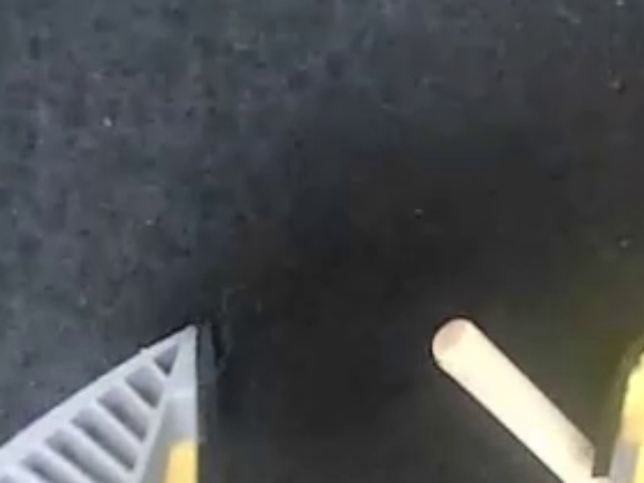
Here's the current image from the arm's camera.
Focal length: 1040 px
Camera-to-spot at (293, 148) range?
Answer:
approximately 10.2 centimetres
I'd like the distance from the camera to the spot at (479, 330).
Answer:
approximately 11.3 centimetres
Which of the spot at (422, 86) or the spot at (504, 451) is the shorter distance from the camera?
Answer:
the spot at (422, 86)
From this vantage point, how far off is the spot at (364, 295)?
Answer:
approximately 11.0 centimetres
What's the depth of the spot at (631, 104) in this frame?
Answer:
approximately 10.2 centimetres
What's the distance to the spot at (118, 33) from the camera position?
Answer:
approximately 9.6 centimetres
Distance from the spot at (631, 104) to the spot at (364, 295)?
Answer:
approximately 3.3 centimetres
